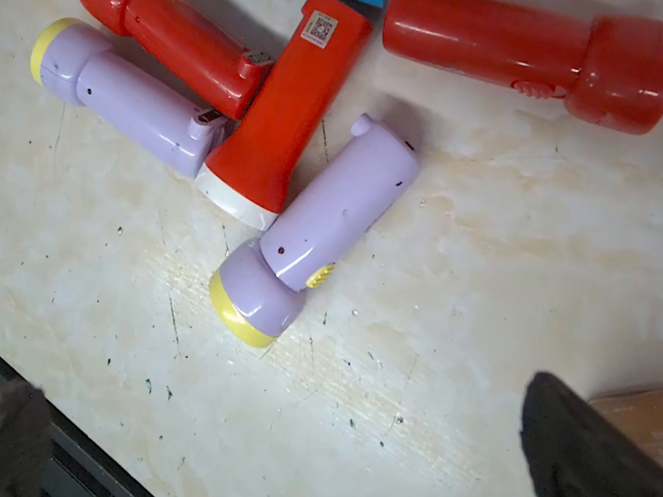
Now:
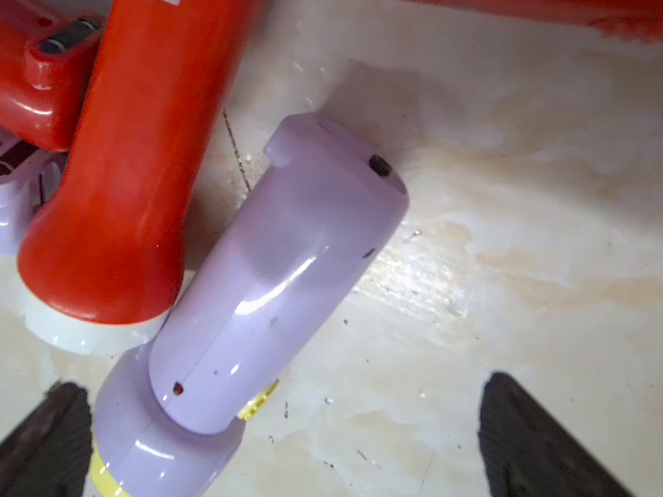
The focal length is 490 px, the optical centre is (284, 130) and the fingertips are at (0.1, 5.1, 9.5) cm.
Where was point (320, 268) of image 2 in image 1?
[374, 186]
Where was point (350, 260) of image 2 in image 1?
[390, 186]
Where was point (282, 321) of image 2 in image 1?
[349, 213]
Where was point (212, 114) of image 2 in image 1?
[324, 111]
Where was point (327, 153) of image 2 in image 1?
[384, 130]
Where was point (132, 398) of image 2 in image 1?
[250, 256]
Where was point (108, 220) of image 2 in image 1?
[263, 148]
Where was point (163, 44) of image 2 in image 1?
[311, 65]
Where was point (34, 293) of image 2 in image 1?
[217, 176]
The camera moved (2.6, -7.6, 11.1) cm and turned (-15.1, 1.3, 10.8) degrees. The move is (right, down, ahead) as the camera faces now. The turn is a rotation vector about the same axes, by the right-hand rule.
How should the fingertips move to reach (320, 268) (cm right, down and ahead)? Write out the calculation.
In image 1: (374, 186)
Lens distortion: small
Without the rotation = (374, 186) rotated by (15.1, -1.3, -10.8) degrees = (360, 40)
Shift in y = 40 - 268 = -228 px
Pixels from centre = 40 - 130 = -90 px
Depth = (focal length * move down - pixels from centre * move ahead) / shift = (490 * (-7.6) - (-90) * 11.1) / (-228) = (-3724 - (-999)) / (-228) = -2725 / (-228) = 12.0 cm
Right of the camera ≈ 0.9 cm
Down from the camera ≈ 3.1 cm
From the fingertips = (right, down, depth) - fingertips = (0.9, 3.1, 12.0) - (0.1, 5.1, 9.5) = (0.8, -2.0, 2.5) cm
Between the fingers? no
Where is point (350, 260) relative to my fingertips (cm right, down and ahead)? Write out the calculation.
In image 1: (390, 186)
Lens distortion: small
Without the rotation = (390, 186) rotated by (15.1, -1.3, -10.8) degrees = (376, 37)
Shift in y = 37 - 260 = -223 px
Pixels from centre = 37 - 130 = -93 px
Depth = (focal length * move down - pixels from centre * move ahead) / shift = (490 * (-7.6) - (-93) * 11.1) / (-223) = (-3724 - (-1032.3)) / (-223) = -2691.7 / (-223) = 12.1 cm
Right of the camera ≈ 1.6 cm
Down from the camera ≈ 3.0 cm
From the fingertips = (right, down, depth) - fingertips = (1.6, 3.0, 12.1) - (0.1, 5.1, 9.5) = (1.5, -2.1, 2.6) cm
Between the fingers? no
